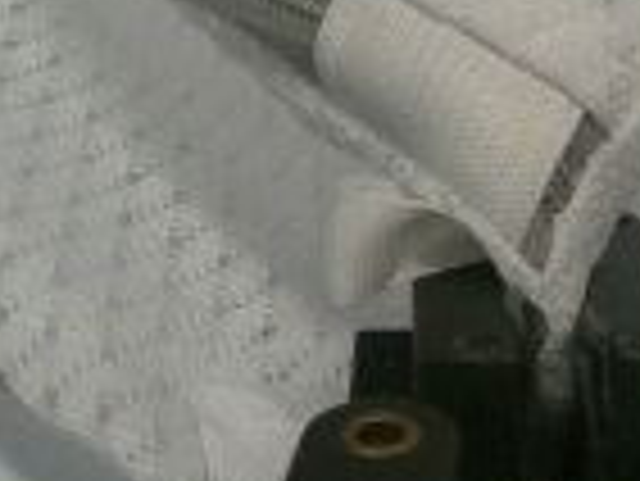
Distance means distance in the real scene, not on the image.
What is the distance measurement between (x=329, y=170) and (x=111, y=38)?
2.10 inches

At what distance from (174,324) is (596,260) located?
0.234 feet

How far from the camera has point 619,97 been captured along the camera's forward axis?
95 mm

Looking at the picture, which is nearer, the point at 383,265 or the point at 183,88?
the point at 383,265

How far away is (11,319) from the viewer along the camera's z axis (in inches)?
5.86

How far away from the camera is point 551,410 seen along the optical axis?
0.279ft

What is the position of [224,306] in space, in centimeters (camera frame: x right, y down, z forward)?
(-1.3, 0.9, 14.2)

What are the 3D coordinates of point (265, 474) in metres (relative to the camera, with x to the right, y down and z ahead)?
(-0.006, 0.029, 0.127)

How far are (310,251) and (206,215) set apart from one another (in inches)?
0.78

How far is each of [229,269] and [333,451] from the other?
7.5 centimetres

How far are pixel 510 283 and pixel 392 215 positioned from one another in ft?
0.068

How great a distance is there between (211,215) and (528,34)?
0.061 m

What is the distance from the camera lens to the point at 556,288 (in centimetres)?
8.8

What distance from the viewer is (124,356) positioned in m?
0.143

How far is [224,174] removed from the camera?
0.153 metres

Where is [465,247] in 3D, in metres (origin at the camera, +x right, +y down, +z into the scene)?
(0.015, 0.001, 0.100)

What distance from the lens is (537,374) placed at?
0.085 metres

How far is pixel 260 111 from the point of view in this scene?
154 millimetres

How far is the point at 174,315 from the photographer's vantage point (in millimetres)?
144
